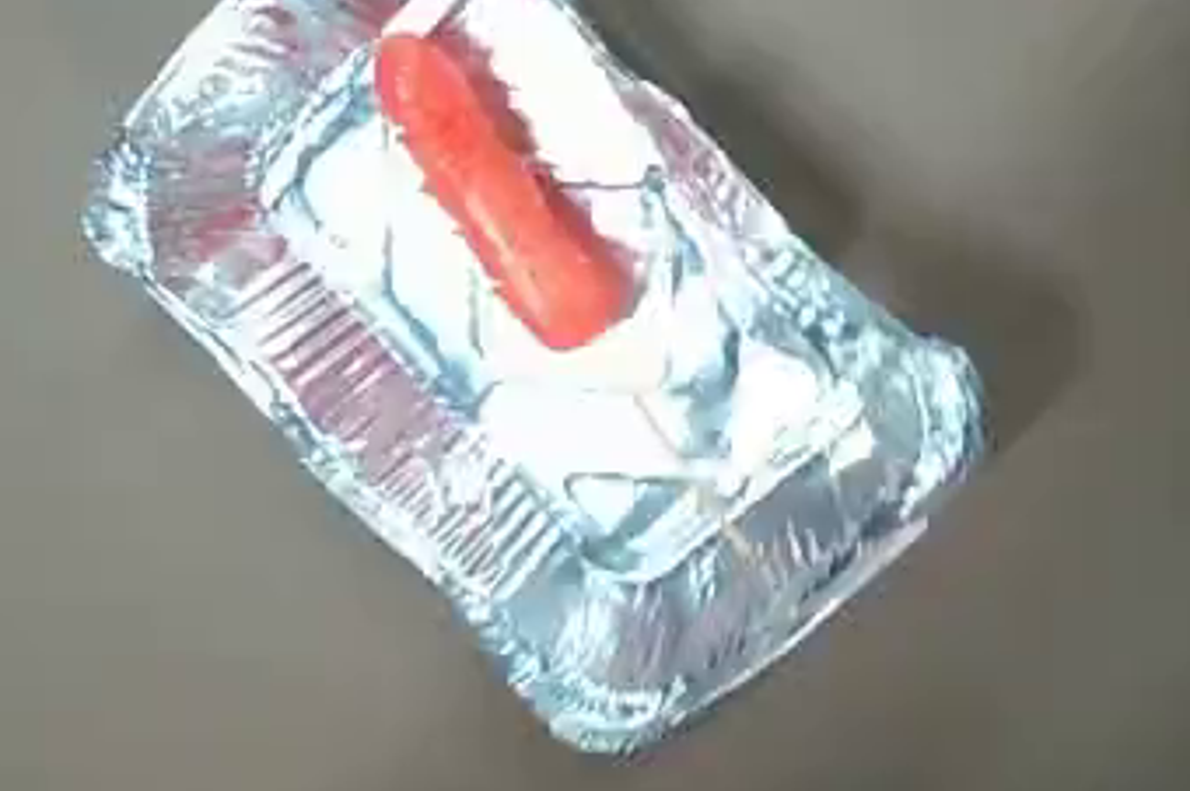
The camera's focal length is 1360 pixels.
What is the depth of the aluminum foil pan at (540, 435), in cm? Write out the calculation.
Physical size ≈ 14.3 cm
Edges: (323, 482), (698, 124)
Size in pixels = √((698 - 323)² + (482 - 124)²) = 518 px
Depth = focal length × physical size / size in pixels = 1360 × 14.3 / 518 = 37.5 cm
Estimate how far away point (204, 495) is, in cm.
44.5
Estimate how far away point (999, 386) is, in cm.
38.8
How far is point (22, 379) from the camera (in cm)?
44.3
